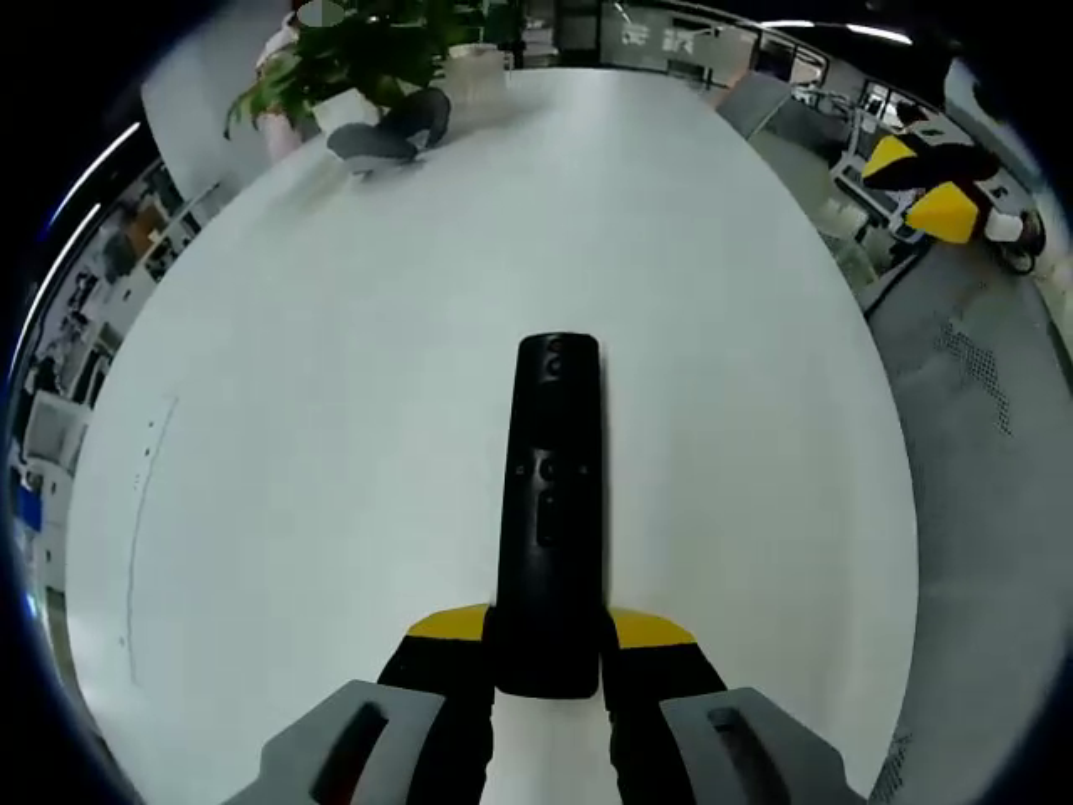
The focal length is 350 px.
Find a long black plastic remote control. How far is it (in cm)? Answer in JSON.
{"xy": [542, 633], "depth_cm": 9.9}
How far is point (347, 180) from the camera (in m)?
0.30
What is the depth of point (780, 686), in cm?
10.1
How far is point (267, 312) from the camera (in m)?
0.20
